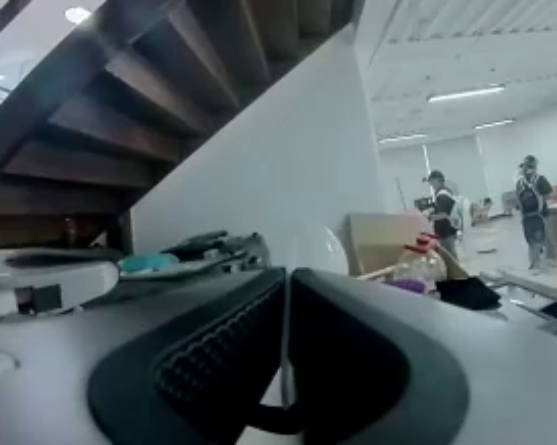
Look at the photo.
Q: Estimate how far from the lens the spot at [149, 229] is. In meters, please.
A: 2.123
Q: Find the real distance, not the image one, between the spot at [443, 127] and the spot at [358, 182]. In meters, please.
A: 2.841
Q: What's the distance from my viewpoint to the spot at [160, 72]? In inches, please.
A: 49.8
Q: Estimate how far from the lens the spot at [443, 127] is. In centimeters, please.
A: 395.1
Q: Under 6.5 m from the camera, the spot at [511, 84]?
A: yes
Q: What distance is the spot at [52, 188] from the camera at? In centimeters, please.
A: 142.1
